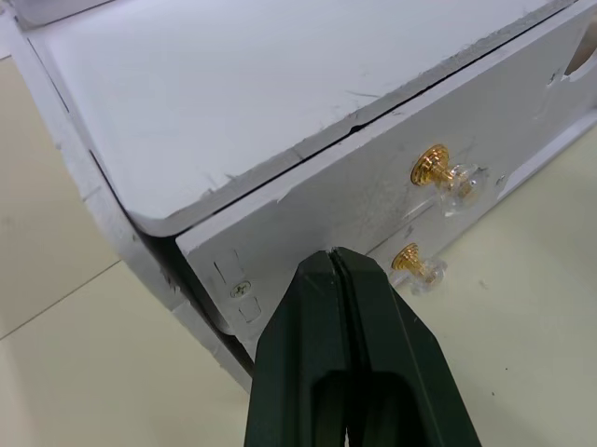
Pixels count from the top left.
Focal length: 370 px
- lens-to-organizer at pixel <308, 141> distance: 81 millimetres
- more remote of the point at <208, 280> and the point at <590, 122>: the point at <590, 122>
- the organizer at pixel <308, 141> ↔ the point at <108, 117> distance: 56 millimetres
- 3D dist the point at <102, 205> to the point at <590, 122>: 262 millimetres
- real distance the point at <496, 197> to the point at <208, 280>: 172 millimetres
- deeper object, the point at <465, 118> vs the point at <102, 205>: the point at <465, 118>
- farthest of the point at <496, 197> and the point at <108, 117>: the point at <496, 197>
